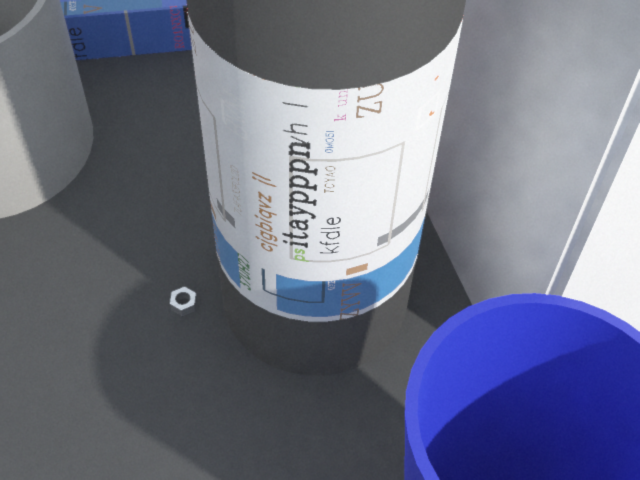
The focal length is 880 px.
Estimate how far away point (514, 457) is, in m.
0.288
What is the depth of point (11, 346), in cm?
34.3
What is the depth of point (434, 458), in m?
0.275
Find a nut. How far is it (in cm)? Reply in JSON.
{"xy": [183, 295], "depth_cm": 35.6}
